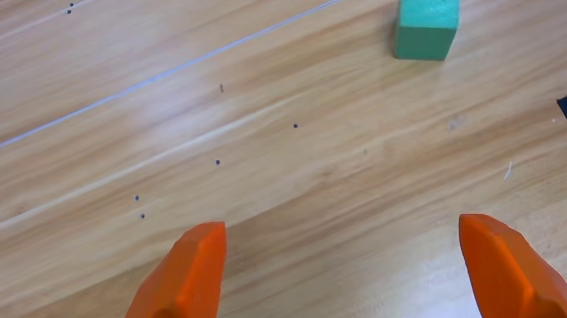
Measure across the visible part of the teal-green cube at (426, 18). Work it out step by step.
Physical size ≈ 4.1 cm
Endpoints: (398, 17), (458, 20)
Apparent size = √((458 - 398)² + (20 - 17)²) = 60 px
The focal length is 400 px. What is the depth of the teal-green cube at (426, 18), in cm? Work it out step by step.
Depth = focal length · physical size / apparent size = 400 · 4.1 / 60 = 27.3 cm
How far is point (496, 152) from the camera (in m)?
0.29
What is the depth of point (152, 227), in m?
0.30
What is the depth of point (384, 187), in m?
0.29
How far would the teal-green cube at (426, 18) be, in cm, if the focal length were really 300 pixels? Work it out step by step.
Depth = focal length · physical size / apparent size = 300 · 4.1 / 60 = 20.5 cm
